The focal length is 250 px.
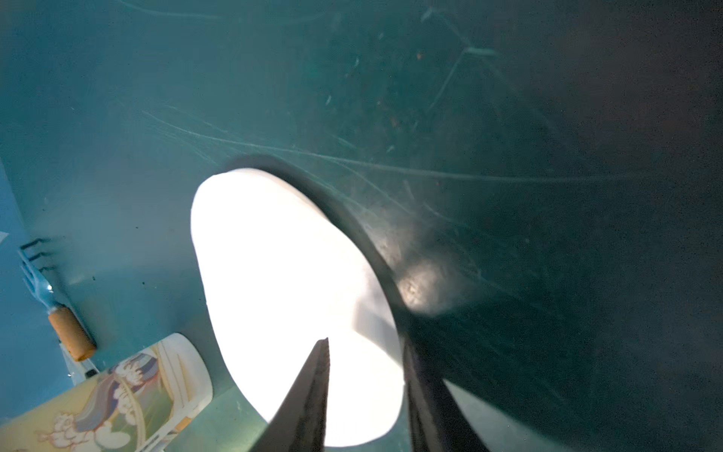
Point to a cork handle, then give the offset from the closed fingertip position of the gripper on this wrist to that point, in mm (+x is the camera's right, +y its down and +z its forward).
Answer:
(70, 337), offset (-414, 110, 265)

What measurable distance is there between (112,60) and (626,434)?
27.4 cm

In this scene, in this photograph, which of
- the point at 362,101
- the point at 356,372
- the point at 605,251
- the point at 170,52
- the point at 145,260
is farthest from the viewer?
the point at 145,260

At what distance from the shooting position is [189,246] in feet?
0.520

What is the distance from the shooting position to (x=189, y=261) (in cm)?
16.2

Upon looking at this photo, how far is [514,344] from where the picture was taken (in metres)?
0.076

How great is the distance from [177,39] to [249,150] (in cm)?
6.2

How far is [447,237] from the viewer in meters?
0.079

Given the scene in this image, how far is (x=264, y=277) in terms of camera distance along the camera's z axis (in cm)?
11.9

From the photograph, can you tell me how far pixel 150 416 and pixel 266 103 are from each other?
195 mm

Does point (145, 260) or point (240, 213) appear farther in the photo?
point (145, 260)

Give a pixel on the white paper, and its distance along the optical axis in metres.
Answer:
(282, 293), 0.114 metres

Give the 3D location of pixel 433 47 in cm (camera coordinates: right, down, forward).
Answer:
(2.0, -4.3, 6.8)

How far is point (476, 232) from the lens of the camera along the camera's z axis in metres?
0.074

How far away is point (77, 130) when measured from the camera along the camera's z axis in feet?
0.673

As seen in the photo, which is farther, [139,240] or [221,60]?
[139,240]

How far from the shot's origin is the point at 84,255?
27.9cm

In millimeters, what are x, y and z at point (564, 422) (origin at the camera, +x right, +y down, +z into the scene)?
(60, 56, 74)
